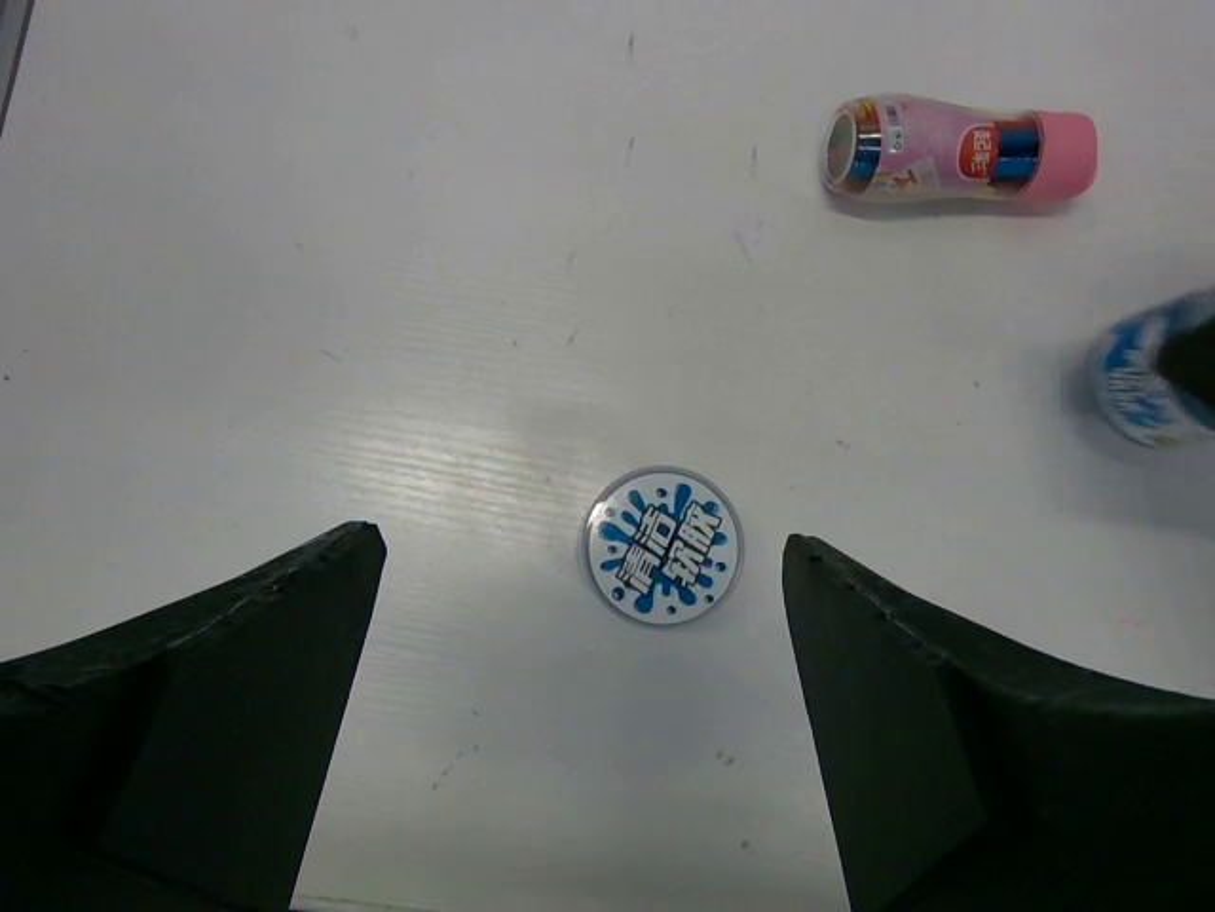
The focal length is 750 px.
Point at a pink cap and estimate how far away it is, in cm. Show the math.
Pixel: (1065, 171)
Edge pixels: (1057, 113), (1057, 200)
Size in the image = 200 - 113 = 87 px
Physical size ≈ 4.0 cm
Depth = focal length × physical size / size in the image = 750 × 4.0 / 87 = 34.5 cm
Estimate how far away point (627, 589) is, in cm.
28.4
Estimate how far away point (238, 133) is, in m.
0.363
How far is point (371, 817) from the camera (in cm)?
33.3
